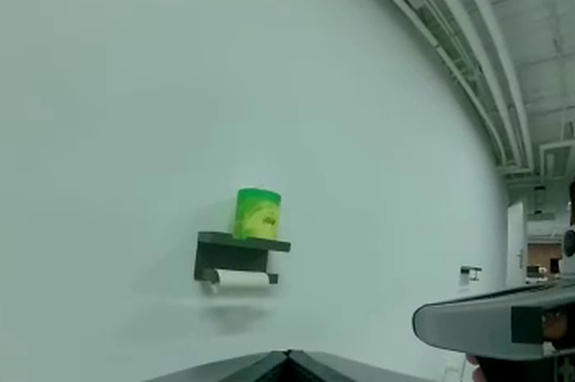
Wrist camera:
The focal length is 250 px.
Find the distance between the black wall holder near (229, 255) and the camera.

520 millimeters

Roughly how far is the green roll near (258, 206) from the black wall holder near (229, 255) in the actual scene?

134 millimeters

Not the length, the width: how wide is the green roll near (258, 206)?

83 millimeters

